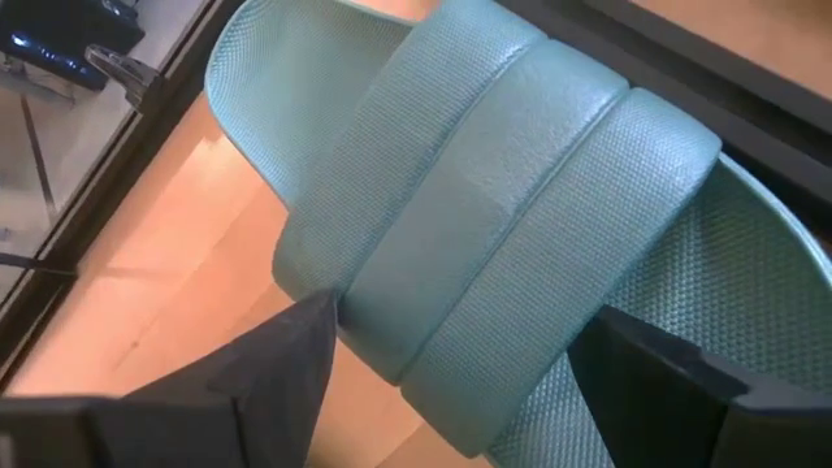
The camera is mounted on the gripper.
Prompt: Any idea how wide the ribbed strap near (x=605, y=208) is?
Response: Best guess: 23 mm.

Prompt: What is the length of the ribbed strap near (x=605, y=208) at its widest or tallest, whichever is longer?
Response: I'd say 89 mm.

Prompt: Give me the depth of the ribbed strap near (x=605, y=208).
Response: Looks like 85 mm.

